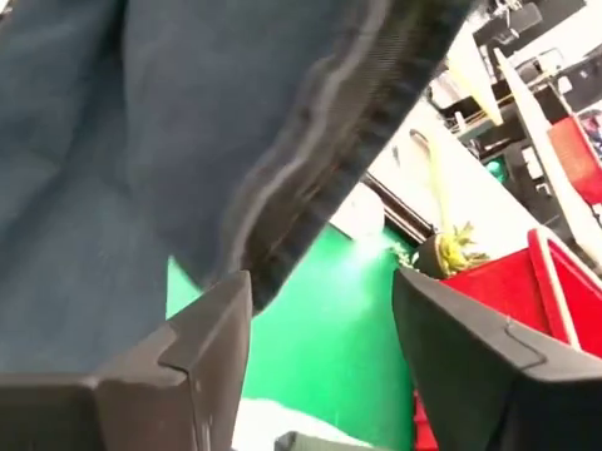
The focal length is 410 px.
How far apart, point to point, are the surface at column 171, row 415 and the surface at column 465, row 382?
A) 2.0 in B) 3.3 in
A
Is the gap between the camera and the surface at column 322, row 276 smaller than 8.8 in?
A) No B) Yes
A
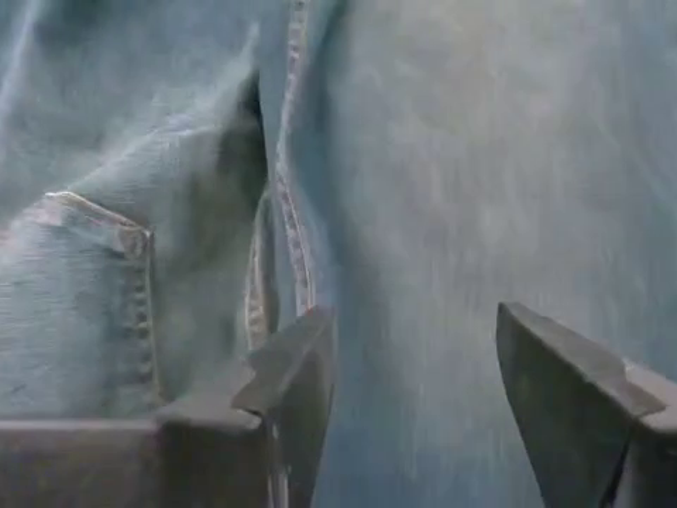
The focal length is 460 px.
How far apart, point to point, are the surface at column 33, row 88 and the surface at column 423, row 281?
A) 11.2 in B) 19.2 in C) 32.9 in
A
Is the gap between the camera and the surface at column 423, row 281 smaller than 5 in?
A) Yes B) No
B
